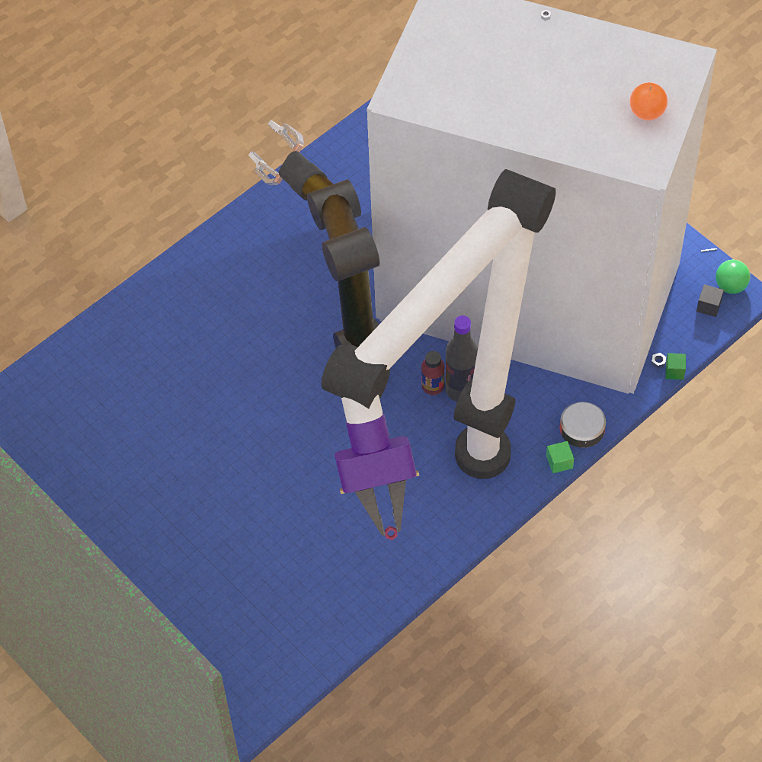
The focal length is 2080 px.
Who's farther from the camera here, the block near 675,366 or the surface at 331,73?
the surface at 331,73
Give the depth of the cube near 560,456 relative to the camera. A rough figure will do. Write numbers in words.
three hundred eighty-five centimetres
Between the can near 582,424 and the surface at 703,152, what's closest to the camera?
the can near 582,424
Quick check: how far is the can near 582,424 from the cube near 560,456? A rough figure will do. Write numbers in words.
eight centimetres
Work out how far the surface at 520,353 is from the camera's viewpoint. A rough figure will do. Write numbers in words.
three hundred ninety-nine centimetres
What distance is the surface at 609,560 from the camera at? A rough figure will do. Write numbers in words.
four hundred eighty-two centimetres
